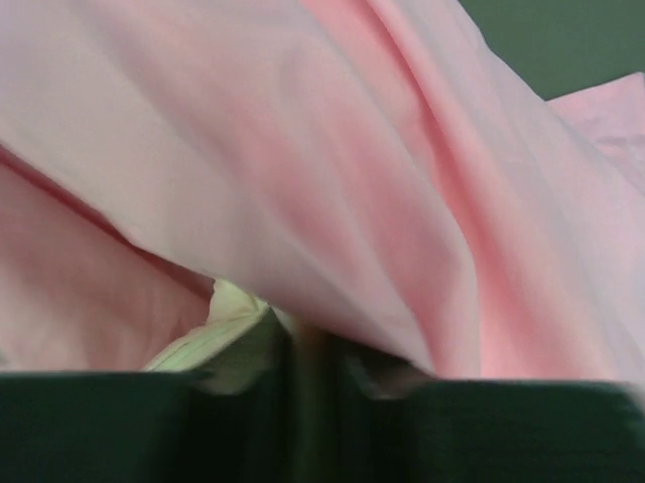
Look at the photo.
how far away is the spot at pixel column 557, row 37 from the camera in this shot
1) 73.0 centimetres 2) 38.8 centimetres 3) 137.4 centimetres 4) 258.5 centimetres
2
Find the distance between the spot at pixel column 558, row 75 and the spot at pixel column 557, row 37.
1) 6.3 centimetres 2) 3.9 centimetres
2
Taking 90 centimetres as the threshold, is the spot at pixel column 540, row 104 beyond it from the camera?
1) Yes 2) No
2
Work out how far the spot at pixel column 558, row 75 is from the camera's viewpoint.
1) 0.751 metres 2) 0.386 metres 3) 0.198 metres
2
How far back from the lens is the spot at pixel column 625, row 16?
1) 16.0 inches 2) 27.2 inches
1
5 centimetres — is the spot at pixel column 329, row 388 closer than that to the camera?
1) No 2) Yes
1
